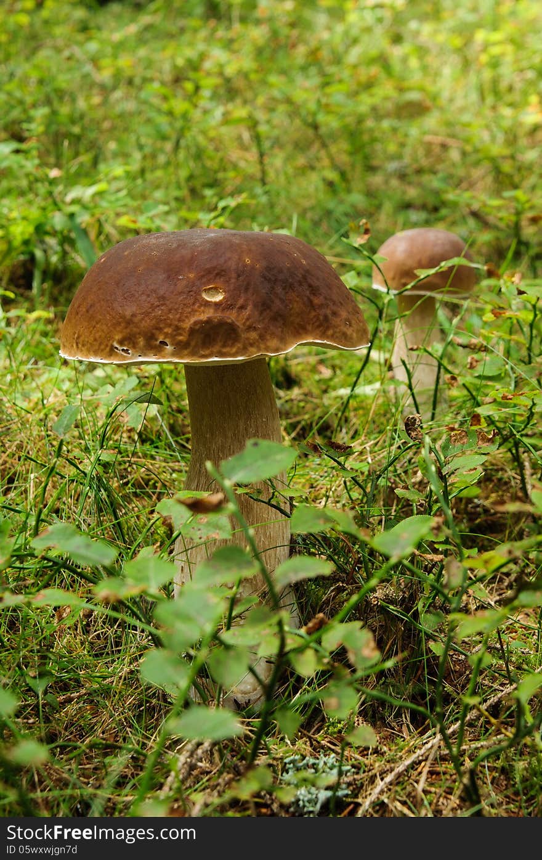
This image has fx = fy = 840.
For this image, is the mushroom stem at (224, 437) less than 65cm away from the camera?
yep
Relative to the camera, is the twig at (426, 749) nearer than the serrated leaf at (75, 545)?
nope
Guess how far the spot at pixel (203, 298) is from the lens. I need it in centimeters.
Roughly 30.4cm from the viewpoint.
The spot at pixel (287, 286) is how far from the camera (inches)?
It's roughly 12.5in from the lens.
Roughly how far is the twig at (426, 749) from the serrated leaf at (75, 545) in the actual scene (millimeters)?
Close to 155mm.
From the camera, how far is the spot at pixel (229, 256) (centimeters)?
Approximately 31.2cm.
